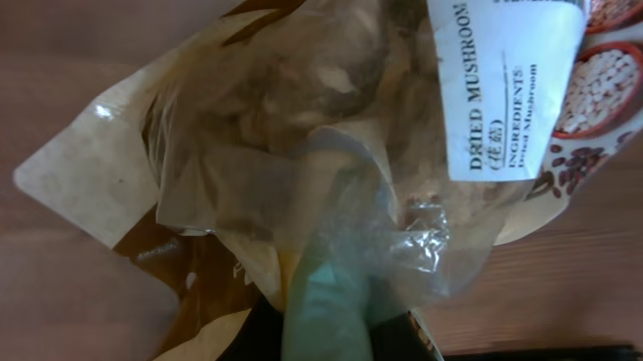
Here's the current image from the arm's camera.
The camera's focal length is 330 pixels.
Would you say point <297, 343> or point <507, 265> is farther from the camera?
point <507, 265>
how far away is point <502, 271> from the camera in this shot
41.4 centimetres
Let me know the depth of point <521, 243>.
40.1 centimetres
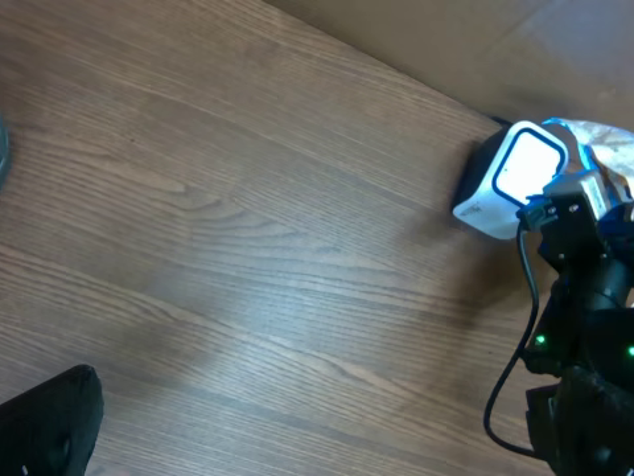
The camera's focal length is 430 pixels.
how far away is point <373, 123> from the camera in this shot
54.4 centimetres
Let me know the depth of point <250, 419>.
44.6 centimetres
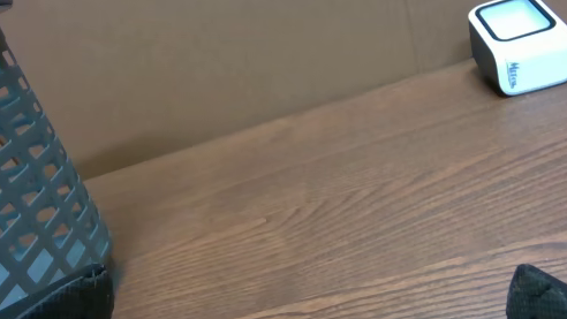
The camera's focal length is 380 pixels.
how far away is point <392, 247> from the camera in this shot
31.6 centimetres
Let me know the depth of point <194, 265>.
38.8 centimetres
